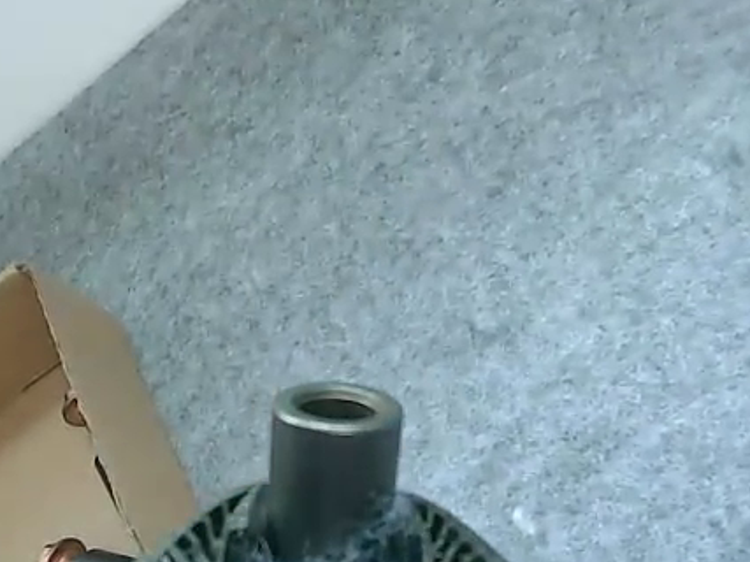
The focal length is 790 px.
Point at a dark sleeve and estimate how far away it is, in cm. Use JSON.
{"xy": [336, 446], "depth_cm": 10.7}
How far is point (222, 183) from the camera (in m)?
0.34
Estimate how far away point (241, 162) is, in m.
0.34
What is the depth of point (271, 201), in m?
0.32
